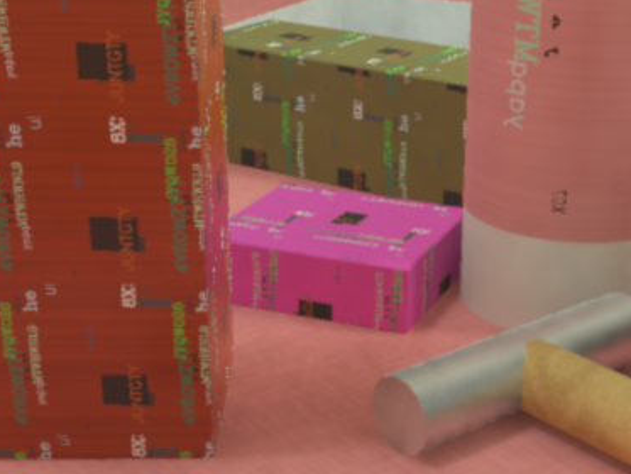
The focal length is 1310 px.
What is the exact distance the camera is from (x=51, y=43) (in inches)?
14.58

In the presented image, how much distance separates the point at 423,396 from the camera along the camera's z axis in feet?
1.324

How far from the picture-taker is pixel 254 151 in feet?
2.293

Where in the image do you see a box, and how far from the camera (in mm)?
(344, 256), 505 mm

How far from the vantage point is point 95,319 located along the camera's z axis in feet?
1.309

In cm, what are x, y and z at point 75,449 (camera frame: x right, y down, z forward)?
(-7.5, 6.6, 41.5)

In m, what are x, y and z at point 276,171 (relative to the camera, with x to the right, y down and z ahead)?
(-0.020, -0.034, 0.694)

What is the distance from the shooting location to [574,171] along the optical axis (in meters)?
0.473

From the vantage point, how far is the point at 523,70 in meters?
0.470

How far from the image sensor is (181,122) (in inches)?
14.84

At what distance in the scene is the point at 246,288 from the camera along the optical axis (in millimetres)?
525
